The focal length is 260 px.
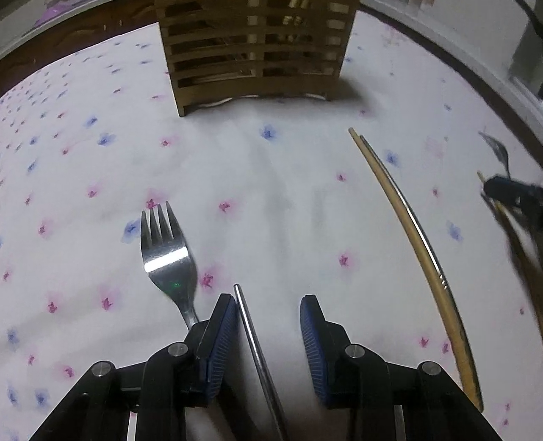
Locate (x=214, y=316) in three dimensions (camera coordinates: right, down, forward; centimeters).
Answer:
(-2.2, 3.8, 9.6)

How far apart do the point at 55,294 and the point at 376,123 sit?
0.28m

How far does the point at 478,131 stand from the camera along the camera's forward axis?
0.800ft

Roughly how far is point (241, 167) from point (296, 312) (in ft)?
0.32

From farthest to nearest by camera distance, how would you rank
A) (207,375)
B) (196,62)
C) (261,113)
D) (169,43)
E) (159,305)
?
(261,113) → (196,62) → (169,43) → (159,305) → (207,375)

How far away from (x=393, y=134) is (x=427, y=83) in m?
0.18

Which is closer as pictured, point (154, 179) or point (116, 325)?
point (116, 325)

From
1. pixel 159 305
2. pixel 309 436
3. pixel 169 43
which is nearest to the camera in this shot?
pixel 309 436

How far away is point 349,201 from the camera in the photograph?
0.529ft

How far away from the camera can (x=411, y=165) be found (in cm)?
18.8

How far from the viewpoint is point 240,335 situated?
11.5cm

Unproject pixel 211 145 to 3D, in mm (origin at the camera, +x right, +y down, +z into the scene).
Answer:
(-42, -53, 176)

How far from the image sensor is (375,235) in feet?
0.49

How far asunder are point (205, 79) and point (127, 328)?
0.18 metres

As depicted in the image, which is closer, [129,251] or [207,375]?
[207,375]

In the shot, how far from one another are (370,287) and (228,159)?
0.12 meters

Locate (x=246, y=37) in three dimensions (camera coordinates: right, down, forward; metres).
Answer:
(-0.017, -0.134, 0.156)

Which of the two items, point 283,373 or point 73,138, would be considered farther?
point 73,138

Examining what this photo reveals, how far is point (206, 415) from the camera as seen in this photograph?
9.3cm

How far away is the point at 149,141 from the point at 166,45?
0.07 metres

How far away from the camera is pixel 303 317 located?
0.368 feet

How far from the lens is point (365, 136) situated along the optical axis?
0.653ft

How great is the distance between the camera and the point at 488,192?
0.593 ft
